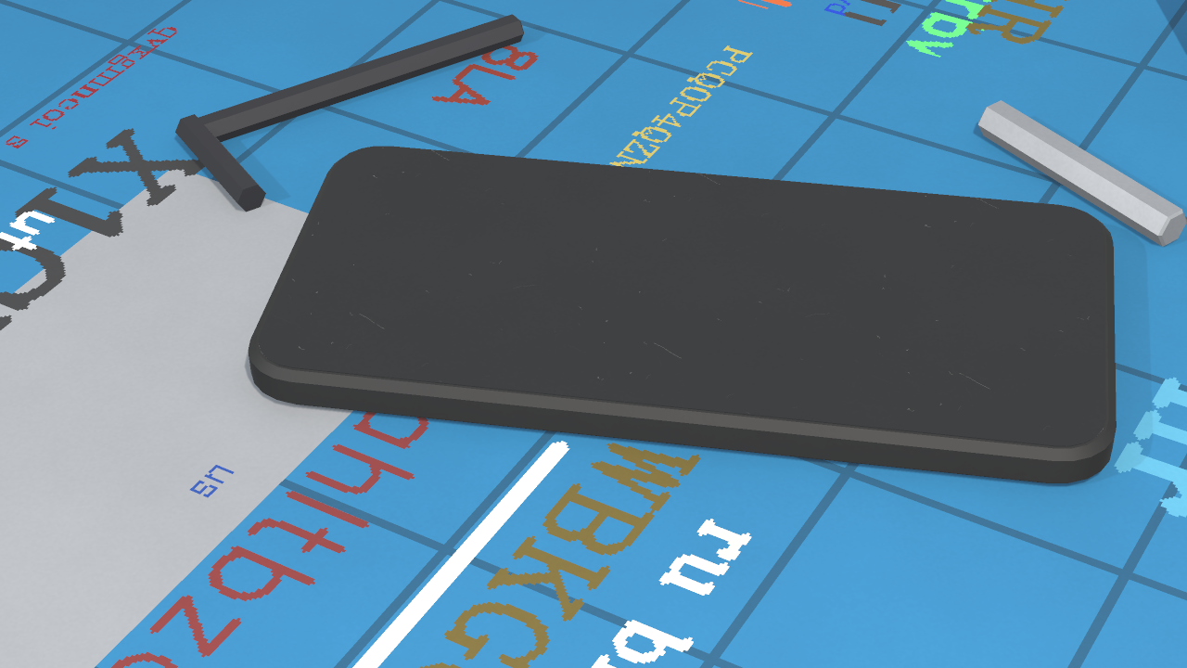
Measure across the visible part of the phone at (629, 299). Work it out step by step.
Physical size ≈ 15.3 cm
Opposite edges: (286, 263), (1115, 350)
Apparent size = √((1115 − 286)² + (350 − 263)²) = 834 px
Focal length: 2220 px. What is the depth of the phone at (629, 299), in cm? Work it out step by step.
Distance from the camera = focal length × physical size / apparent size = 2220 × 15.3 / 834 = 40.7 cm
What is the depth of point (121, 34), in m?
0.499
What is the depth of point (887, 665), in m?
0.348
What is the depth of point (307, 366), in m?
0.394
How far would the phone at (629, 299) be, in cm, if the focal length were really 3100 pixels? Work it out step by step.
Distance from the camera = focal length × physical size / apparent size = 3100 × 15.3 / 834 = 56.9 cm
